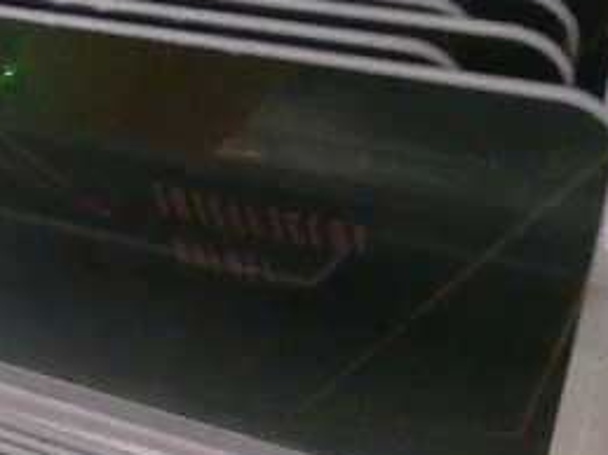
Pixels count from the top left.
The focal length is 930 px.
Prompt: The surface at column 465, row 355 — depth (millimetres)?
Response: 60 millimeters

Prompt: What's the range from the camera to the credit cards @ column 167, row 212 (millimetres)?
Response: 60 millimeters

Prompt: What distance separates the surface at column 41, row 345 from the camera (millimetres)?
Response: 86 millimeters

Prompt: Tell me how far into the scene the surface at column 369, row 12 sits, measured from the camera. (Unit: millimetres)
Response: 44 millimeters

